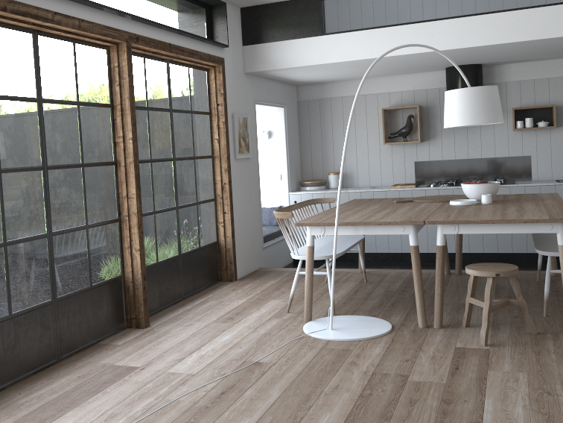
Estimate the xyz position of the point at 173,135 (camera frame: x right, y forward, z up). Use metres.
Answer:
(-0.96, 5.80, 0.68)

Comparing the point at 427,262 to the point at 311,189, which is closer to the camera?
the point at 427,262

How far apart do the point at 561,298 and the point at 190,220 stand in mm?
3177

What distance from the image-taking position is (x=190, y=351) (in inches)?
172

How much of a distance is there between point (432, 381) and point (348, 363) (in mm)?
537

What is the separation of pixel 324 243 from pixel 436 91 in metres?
3.41

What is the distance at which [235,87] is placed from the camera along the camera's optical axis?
22.4ft

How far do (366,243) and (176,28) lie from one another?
3.85m

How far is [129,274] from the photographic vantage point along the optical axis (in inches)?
196

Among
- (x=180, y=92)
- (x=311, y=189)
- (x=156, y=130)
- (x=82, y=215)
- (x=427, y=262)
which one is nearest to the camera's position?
(x=82, y=215)

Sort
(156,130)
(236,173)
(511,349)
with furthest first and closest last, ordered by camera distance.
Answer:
(236,173), (156,130), (511,349)

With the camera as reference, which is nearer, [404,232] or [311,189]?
[404,232]

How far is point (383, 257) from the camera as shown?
814 centimetres

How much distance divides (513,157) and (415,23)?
2500 millimetres

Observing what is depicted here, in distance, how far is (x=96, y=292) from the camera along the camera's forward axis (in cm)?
466

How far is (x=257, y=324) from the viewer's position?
498 centimetres

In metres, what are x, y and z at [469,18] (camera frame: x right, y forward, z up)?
(1.76, 6.28, 1.82)

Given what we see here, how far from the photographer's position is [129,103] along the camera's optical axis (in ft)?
15.9

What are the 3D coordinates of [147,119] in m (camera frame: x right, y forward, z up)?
(-1.12, 5.37, 0.76)

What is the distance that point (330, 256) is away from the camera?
515cm

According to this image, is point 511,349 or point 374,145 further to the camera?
point 374,145

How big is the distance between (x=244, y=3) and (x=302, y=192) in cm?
259

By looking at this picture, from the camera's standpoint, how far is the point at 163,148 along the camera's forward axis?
5624 millimetres
